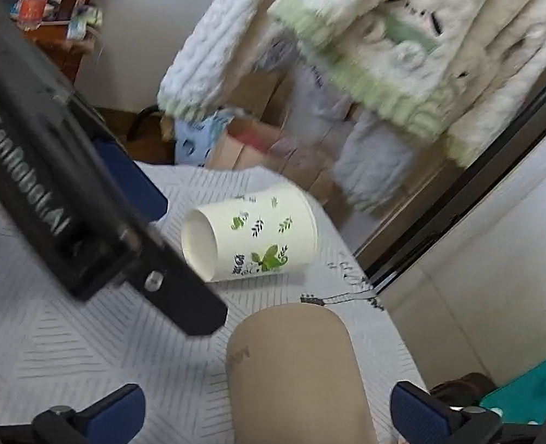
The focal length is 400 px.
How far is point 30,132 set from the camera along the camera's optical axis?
7.8cm

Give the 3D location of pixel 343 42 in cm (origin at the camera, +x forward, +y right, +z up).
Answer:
(58.2, 10.8, 28.5)

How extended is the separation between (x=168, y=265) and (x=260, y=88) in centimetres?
130.2

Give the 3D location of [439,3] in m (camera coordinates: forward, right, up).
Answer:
(0.499, 0.240, 0.334)

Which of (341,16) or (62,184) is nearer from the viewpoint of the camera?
(62,184)

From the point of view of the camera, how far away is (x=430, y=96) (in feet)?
1.92

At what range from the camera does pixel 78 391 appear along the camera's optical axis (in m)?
0.18

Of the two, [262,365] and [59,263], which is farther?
[262,365]

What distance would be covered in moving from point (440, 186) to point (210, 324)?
39.49 inches

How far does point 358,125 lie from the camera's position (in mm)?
924

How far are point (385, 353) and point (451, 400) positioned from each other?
436 mm

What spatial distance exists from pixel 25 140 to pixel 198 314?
0.261ft

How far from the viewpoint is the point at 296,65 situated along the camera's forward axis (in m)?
1.32

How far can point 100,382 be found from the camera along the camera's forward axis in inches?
7.69

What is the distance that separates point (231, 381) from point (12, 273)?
0.15 meters

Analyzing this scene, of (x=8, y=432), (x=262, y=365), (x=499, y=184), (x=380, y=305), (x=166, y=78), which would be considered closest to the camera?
(x=8, y=432)

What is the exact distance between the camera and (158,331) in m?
0.24

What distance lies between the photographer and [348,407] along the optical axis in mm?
181

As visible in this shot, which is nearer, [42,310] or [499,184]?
[42,310]

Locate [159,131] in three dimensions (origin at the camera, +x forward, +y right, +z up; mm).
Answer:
(1479, -426, 354)

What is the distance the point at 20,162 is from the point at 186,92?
0.82 meters

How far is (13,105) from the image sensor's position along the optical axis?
77 millimetres

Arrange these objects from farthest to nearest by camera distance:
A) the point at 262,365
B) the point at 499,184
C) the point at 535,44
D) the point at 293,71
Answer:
the point at 293,71 > the point at 499,184 > the point at 535,44 > the point at 262,365
